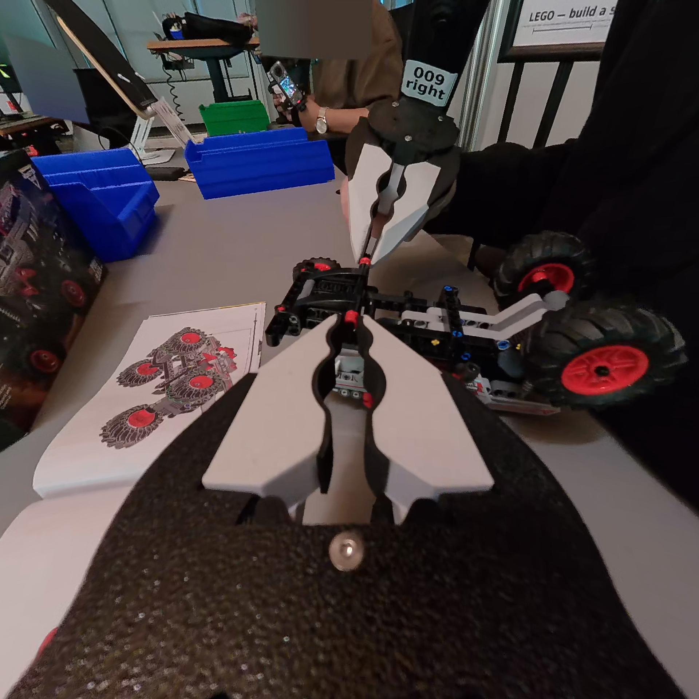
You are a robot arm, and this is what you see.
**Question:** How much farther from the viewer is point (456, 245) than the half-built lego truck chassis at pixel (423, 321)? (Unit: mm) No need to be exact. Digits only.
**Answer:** 271

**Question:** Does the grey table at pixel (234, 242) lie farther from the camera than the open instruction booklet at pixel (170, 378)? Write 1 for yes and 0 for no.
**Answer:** 1

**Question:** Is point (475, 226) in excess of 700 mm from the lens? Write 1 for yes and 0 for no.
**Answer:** 0

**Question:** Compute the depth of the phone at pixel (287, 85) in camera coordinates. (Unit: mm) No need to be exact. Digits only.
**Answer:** 912

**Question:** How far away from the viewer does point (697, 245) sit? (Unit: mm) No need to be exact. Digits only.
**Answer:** 166

